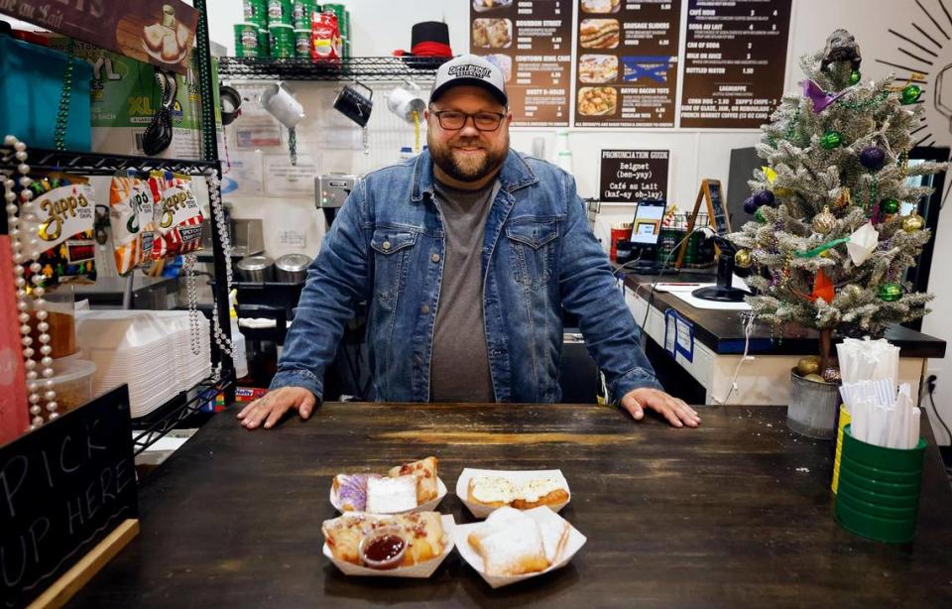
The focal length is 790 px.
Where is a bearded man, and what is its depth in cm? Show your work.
Location: (464, 274)
Opposite edges: (301, 294), (607, 262)
Apparent span = sqrt((607 - 301)^2 + (294 - 262)^2) = 308 px
Physical span: about 62.1 cm
Depth = focal length * physical span / apparent span = 790 * 62.1 / 308 = 159.3 cm
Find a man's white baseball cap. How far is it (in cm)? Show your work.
Location: (470, 77)
Opposite edges: (436, 74), (505, 79)
Apparent span = sqrt((505 - 436)^2 + (79 - 74)^2) = 69 px
Physical span: about 13.3 cm
Depth = focal length * physical span / apparent span = 790 * 13.3 / 69 = 152.3 cm
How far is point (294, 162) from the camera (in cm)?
292.4
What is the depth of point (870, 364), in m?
1.137
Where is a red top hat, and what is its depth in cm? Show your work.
Location: (428, 41)
Opposite edges: (394, 52), (448, 35)
Apparent span = sqrt((448 - 394)^2 + (52 - 35)^2) = 57 px
Physical span: about 18.8 cm
Depth = focal length * physical span / apparent span = 790 * 18.8 / 57 = 260.6 cm
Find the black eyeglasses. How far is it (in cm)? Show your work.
Location: (462, 117)
Opposite edges: (430, 113), (502, 121)
Apparent span = sqrt((502 - 430)^2 + (121 - 113)^2) = 72 px
Physical span: about 14.2 cm
Depth = focal length * physical span / apparent span = 790 * 14.2 / 72 = 155.8 cm
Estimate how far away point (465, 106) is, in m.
1.552
